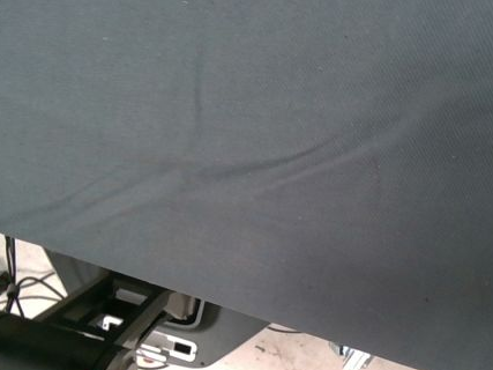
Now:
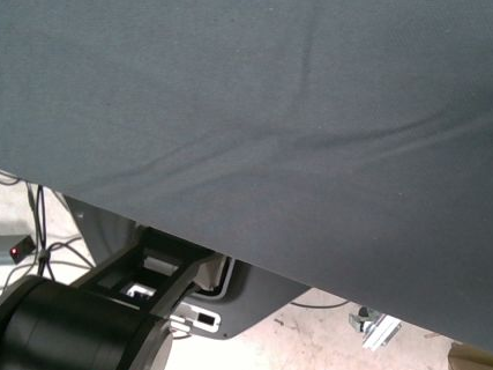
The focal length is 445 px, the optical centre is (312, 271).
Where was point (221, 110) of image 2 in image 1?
[125, 146]
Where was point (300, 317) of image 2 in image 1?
[281, 342]
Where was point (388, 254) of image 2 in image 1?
[298, 276]
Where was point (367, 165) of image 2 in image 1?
[266, 193]
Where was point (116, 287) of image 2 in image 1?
[83, 319]
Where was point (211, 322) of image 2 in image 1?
[188, 350]
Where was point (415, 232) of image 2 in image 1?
[319, 254]
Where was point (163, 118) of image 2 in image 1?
[73, 156]
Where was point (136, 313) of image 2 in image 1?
[99, 344]
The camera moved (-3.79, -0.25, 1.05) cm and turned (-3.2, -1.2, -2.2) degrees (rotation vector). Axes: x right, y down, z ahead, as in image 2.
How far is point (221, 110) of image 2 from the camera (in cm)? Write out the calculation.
Match in image 1: (125, 146)
Lens distortion: small
Corrected for the turn = (125, 146) rotated by (3.2, 1.2, 2.2) degrees = (138, 113)
Parallax in x = 138 − 221 = -83 px
Pixels from centre = 138 − 312 = -174 px
Depth = (focal length × move right − pixels from centre × move ahead) ÷ parallax = (445 × (-3.79) − (-174) × 1.05) ÷ (-83) = (-1686.55 − (-182.7)) ÷ (-83) = -1503.85 ÷ (-83) = 18.1 cm
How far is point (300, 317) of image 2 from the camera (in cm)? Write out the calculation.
Match in image 1: (281, 342)
Lens distortion: small
Corrected for the turn = (281, 342) rotated by (3.2, 1.2, 2.2) degrees = (288, 316)
Parallax in x = 288 − 300 = -12 px
Pixels from centre = 288 − 312 = -24 px
Depth = (focal length × move right − pixels from centre × move ahead) ÷ parallax = (445 × (-3.79) − (-24) × 1.05) ÷ (-12) = (-1686.55 − (-25.2)) ÷ (-12) = -1661.35 ÷ (-12) = 138.4 cm
